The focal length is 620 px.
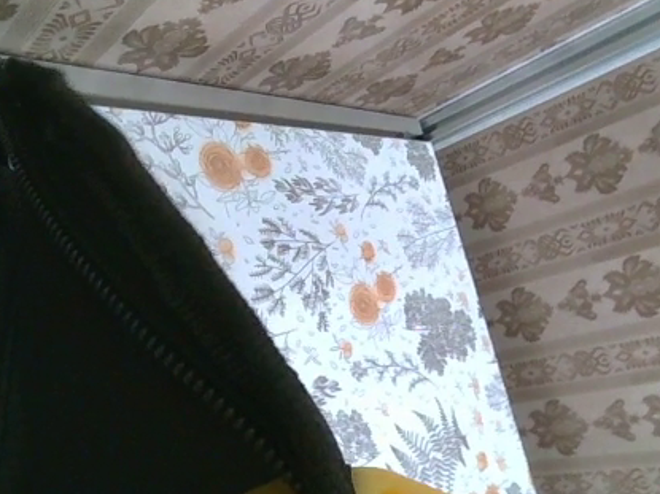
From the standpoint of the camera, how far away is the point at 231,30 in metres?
0.455

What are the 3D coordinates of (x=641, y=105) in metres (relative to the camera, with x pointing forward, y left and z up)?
(0.651, -0.328, 0.148)

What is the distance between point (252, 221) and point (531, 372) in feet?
1.433

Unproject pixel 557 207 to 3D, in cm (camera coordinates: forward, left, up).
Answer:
(71.6, -26.3, 4.6)

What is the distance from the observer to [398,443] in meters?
0.541

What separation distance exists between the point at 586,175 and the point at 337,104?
0.289m

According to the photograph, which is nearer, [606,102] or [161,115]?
[161,115]

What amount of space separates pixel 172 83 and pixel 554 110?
43.9 centimetres

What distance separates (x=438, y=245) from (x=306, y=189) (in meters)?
0.204

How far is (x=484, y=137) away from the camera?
0.769 metres

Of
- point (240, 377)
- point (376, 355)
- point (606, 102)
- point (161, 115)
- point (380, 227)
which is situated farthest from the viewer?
point (606, 102)

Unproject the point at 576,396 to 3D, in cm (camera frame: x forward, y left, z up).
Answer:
(71.5, -28.9, -17.5)

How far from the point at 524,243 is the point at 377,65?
296 millimetres

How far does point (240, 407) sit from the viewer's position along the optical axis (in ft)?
0.174

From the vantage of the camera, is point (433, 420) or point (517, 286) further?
point (517, 286)

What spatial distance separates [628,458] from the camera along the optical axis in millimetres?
681

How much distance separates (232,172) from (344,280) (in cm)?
14.0

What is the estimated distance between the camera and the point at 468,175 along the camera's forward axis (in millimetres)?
788

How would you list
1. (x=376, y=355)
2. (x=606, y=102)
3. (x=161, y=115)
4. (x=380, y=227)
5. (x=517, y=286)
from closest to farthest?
(x=161, y=115) → (x=376, y=355) → (x=380, y=227) → (x=606, y=102) → (x=517, y=286)

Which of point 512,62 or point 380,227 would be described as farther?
point 512,62

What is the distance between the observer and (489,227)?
2.541ft

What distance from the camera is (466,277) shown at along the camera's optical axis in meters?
0.715

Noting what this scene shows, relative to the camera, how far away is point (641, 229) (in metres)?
0.659
